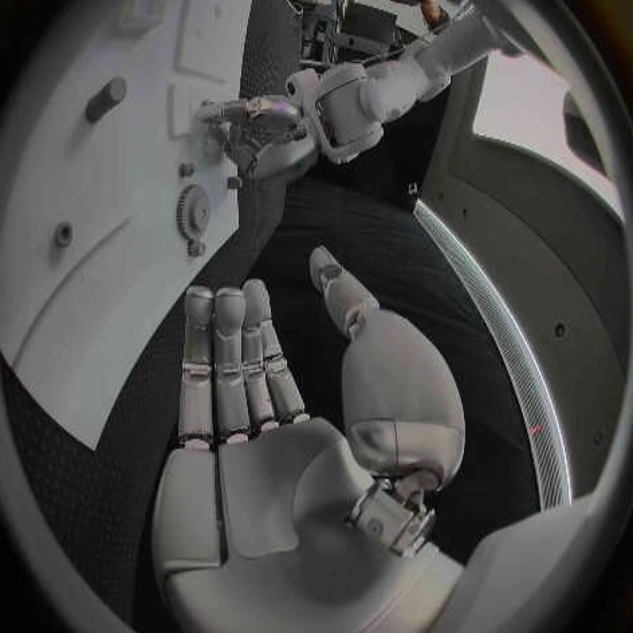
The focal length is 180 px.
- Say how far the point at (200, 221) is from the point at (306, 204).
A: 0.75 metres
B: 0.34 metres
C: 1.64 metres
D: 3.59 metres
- C
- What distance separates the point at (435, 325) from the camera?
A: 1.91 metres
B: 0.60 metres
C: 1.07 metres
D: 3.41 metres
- C
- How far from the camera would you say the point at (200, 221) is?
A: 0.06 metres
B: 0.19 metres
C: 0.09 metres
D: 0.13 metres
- B
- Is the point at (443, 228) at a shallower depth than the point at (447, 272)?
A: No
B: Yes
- A
